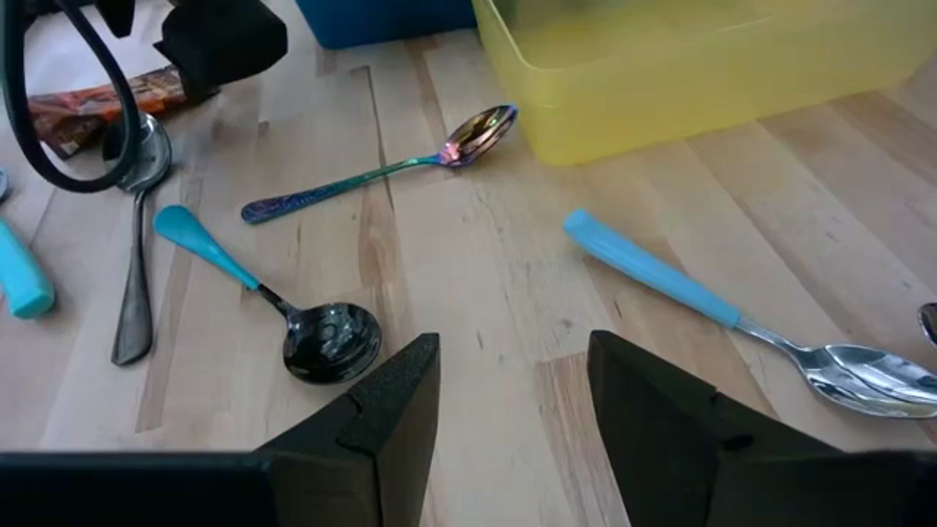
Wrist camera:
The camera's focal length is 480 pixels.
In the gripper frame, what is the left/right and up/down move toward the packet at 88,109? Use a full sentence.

It's 0.289 m to the left and 0.048 m up in the gripper's frame.

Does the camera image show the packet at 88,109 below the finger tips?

No.

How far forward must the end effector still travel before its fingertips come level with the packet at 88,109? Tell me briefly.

The packet at 88,109: 0.261 m.

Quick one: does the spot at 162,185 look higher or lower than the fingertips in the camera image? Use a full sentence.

In the camera image, the spot at 162,185 appears higher than the fingertips.

